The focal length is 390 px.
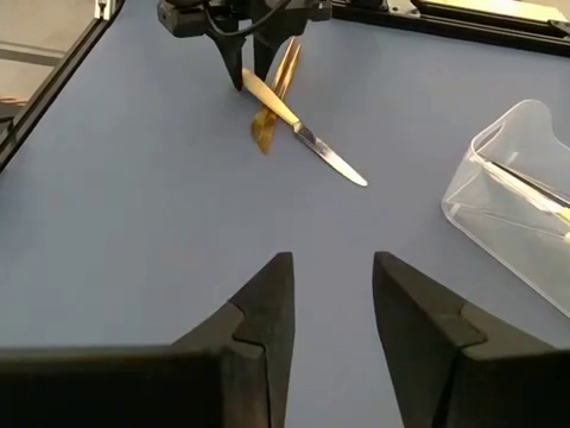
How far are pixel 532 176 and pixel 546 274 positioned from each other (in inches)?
5.10

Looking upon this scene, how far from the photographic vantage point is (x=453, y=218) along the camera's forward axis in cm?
37.9

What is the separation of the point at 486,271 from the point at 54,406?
0.376 m

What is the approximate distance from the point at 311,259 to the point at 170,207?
0.452 feet

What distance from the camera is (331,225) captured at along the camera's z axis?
0.363 m

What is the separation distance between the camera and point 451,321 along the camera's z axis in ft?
0.218

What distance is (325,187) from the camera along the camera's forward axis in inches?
15.38

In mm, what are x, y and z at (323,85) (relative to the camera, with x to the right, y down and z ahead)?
(50, -166, 497)

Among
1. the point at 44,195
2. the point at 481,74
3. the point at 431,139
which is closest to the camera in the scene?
the point at 44,195

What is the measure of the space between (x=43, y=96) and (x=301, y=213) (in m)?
0.316

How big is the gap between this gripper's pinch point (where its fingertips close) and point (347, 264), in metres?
0.235

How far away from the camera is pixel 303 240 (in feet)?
1.148

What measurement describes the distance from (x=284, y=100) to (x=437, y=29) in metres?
0.321

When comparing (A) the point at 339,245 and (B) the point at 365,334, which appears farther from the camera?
(A) the point at 339,245

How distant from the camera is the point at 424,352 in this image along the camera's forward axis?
7.0cm

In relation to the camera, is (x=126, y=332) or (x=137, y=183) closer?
(x=126, y=332)

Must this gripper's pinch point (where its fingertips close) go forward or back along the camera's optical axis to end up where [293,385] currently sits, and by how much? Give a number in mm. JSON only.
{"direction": "forward", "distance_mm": 167}

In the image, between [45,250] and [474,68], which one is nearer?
[45,250]

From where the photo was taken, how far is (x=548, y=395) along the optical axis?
0.040m

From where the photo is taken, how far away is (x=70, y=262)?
1.034 ft

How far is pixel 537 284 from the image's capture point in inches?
13.39

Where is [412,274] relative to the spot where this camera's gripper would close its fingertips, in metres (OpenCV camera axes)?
(0.017, -0.004, -0.020)

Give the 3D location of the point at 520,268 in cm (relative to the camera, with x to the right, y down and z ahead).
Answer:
(21.5, 4.9, 34.4)

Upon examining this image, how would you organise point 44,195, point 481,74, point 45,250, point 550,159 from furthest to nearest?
1. point 481,74
2. point 550,159
3. point 44,195
4. point 45,250

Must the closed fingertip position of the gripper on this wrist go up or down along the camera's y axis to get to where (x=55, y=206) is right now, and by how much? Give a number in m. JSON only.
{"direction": "up", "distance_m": 0.025}

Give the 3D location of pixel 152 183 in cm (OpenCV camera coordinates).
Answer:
(-12.6, -2.9, 37.1)

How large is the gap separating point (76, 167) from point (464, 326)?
390mm
